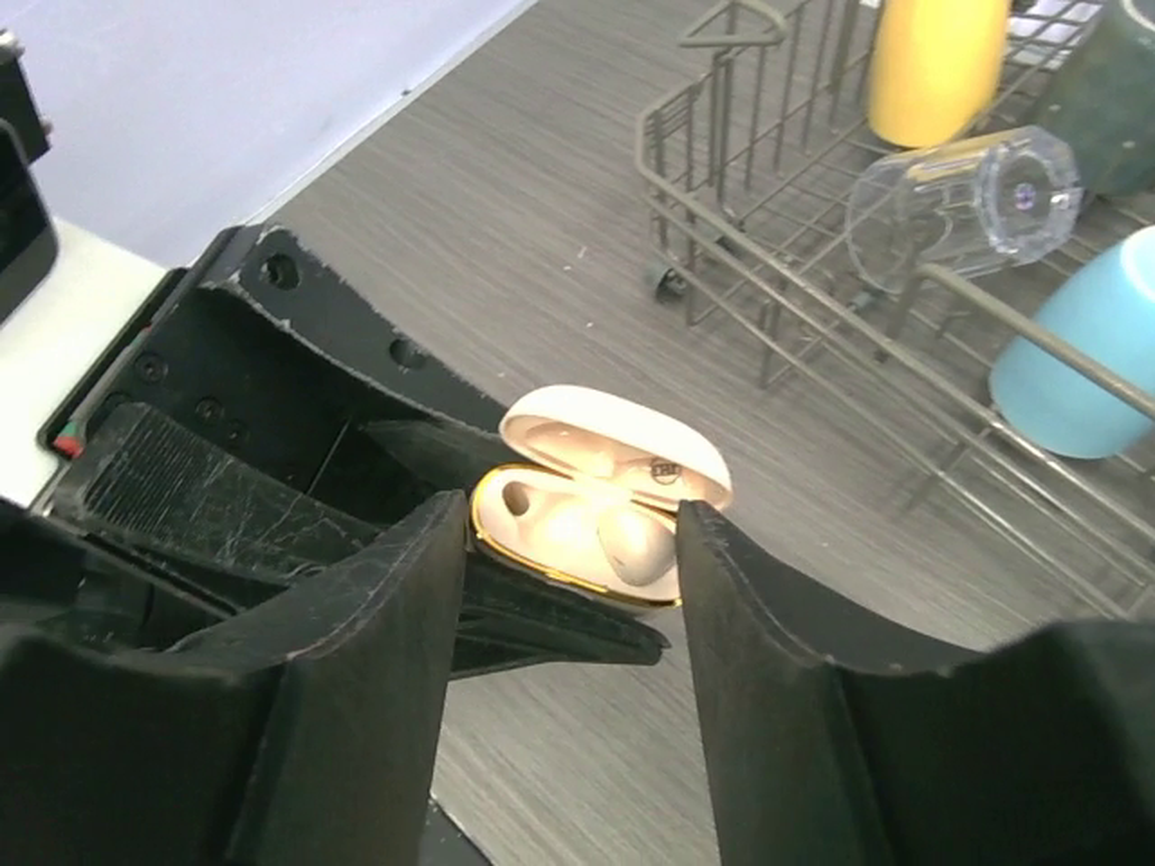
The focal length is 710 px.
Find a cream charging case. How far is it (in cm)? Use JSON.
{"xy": [583, 515], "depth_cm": 15.8}
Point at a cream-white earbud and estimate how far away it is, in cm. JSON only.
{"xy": [636, 542], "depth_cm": 15.4}
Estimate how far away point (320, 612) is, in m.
0.085
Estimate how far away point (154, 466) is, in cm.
13.1
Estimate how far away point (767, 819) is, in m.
0.083
